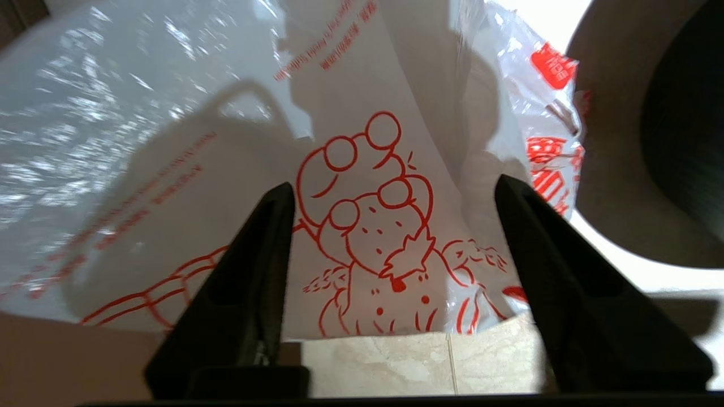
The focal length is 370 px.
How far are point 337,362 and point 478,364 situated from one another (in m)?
0.156

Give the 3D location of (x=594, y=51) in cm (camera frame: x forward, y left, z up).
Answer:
(26.4, -16.9, 11.4)

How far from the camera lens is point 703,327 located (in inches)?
13.14

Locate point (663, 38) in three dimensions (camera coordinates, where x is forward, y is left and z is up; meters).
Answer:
(0.252, -0.210, 0.118)

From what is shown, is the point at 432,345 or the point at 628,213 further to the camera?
the point at 432,345

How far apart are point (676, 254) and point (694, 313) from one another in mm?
66

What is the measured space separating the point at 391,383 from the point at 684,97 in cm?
37.7

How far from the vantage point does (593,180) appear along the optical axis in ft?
0.988

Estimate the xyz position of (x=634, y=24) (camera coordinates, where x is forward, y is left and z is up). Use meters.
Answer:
(0.254, -0.191, 0.129)

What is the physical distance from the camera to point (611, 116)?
10.99 inches

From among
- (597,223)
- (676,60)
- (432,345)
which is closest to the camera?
(676,60)

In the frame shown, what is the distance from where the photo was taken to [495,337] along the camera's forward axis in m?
0.381

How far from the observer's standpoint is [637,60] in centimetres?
26.1

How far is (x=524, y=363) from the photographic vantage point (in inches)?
15.15

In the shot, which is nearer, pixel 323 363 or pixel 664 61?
pixel 664 61

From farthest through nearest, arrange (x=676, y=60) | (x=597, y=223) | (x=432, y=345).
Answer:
(x=432, y=345)
(x=597, y=223)
(x=676, y=60)

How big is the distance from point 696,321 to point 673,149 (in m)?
0.185

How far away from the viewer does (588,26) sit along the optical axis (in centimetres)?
25.9

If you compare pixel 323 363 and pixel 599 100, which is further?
pixel 323 363

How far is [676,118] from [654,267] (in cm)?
14.2

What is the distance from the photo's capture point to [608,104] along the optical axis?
0.276 meters

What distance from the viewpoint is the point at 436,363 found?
0.403m

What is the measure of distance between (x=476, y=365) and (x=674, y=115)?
0.290 m
